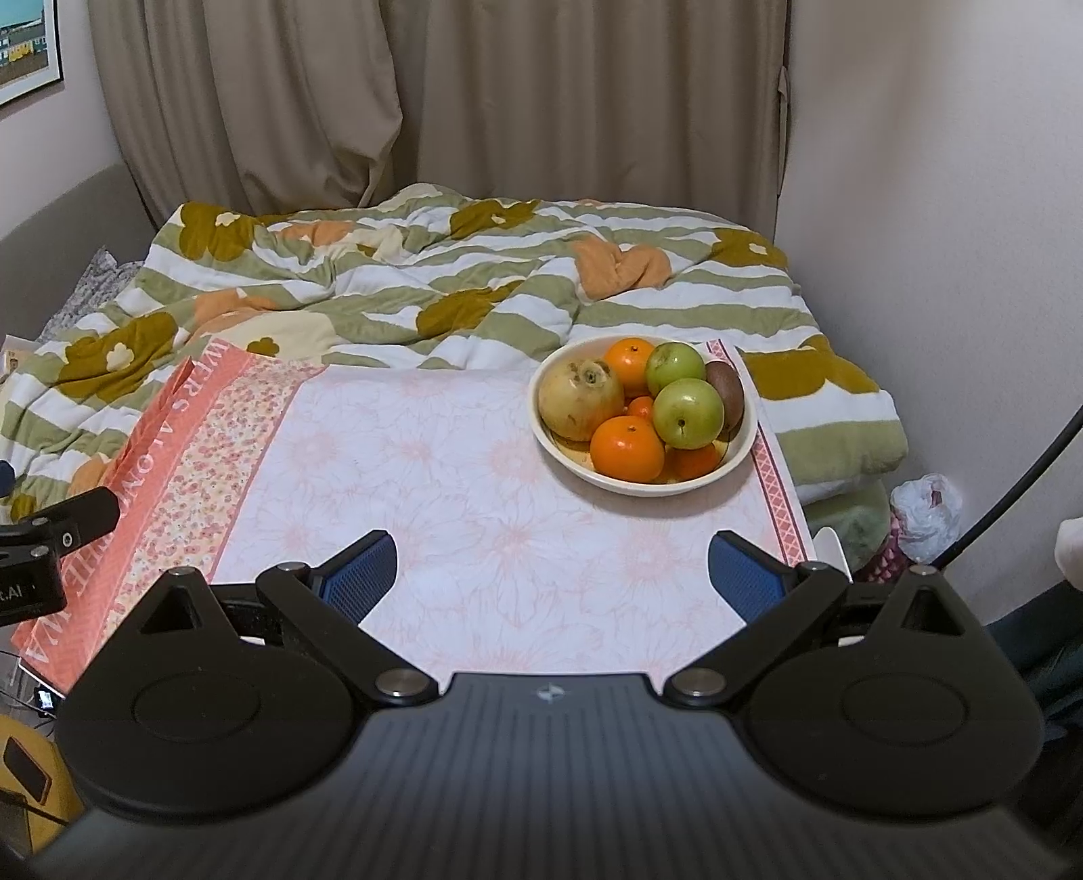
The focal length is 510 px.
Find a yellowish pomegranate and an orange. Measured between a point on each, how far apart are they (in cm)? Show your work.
Yellowish pomegranate: pixel (581, 400), depth ≈ 39.9 cm
Orange: pixel (628, 449), depth ≈ 37.4 cm
Gap across the image ≈ 5.0 cm
Depth gap = 39.9 − 37.4 = 2.5 cm
Straight-line distance = √(gap across the image² + depth gap²) = √(5.0² + 2.5²) = 5.6 cm
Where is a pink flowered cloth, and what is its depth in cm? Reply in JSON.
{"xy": [440, 488], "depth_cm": 40.7}
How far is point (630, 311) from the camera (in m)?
0.947
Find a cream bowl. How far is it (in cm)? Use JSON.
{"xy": [742, 444], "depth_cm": 39.9}
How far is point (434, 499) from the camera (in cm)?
39.9
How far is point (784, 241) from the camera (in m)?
1.296
